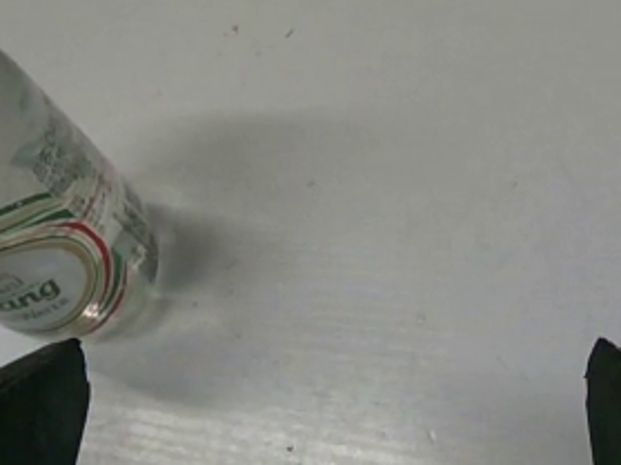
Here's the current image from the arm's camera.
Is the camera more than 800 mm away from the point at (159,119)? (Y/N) N
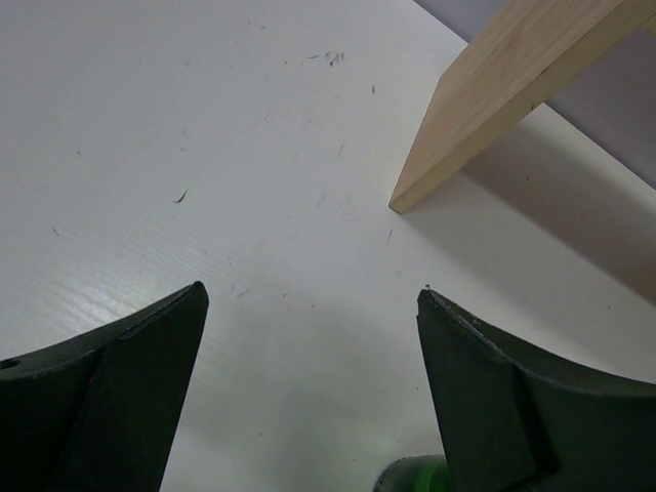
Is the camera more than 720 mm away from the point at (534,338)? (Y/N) N
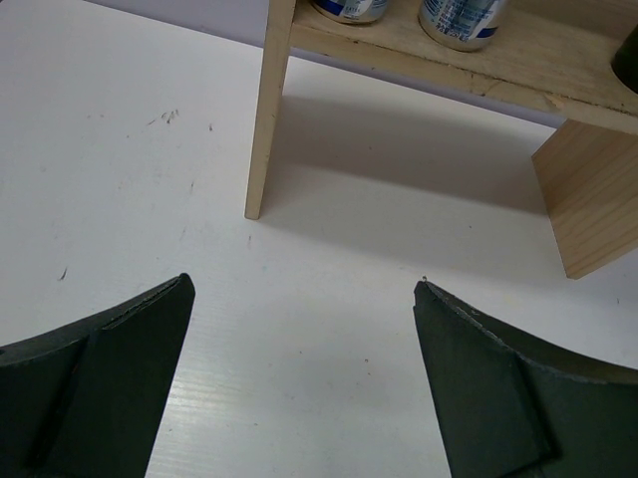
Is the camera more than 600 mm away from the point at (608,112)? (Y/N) N
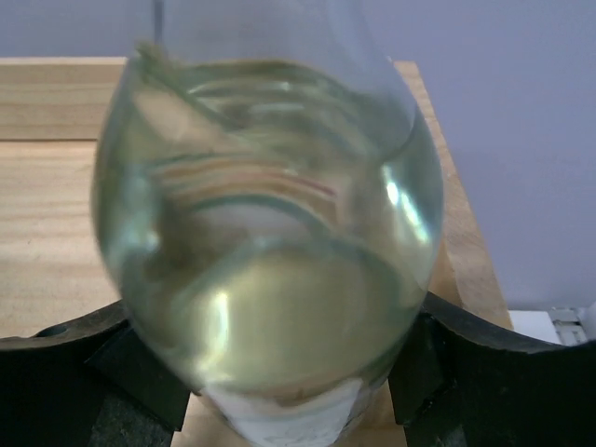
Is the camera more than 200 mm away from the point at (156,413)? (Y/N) N
